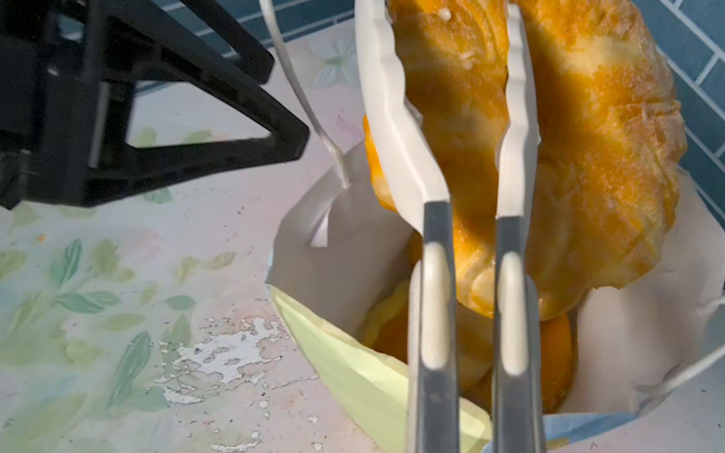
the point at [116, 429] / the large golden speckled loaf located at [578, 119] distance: 45.8 cm
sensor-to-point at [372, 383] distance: 19.3 cm
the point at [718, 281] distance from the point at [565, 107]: 11.2 cm
